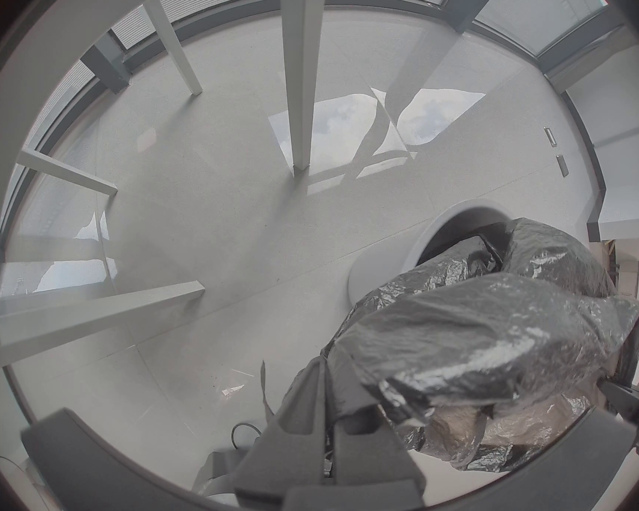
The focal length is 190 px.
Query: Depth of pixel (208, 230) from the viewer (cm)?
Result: 35.7
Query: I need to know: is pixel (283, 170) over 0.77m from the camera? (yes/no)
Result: No.
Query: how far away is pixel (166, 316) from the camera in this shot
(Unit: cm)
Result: 34.2
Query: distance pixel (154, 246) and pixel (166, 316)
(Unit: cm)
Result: 15.7
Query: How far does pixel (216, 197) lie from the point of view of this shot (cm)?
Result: 36.0
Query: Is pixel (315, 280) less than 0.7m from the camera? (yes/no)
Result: Yes.
